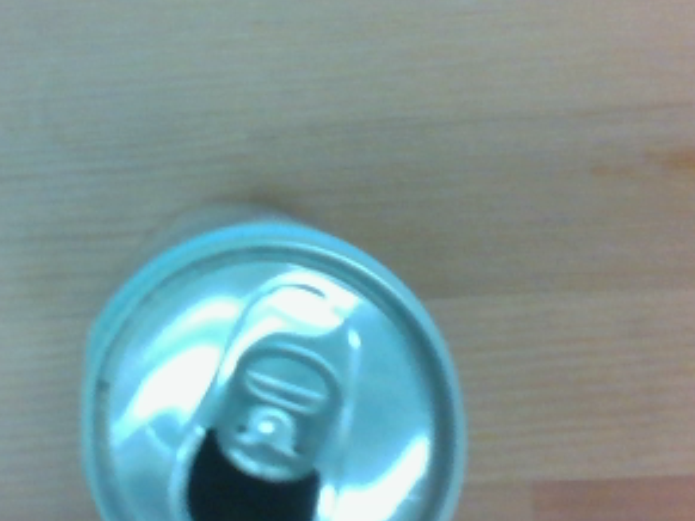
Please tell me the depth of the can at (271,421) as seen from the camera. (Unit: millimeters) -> ~199 mm
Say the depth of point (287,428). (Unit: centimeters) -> ~19.9 cm
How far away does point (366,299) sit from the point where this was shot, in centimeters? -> ~20.4 cm
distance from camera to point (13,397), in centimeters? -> ~34.1 cm
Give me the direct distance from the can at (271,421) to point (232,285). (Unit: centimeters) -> ~1.9 cm
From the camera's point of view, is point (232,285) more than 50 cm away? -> no
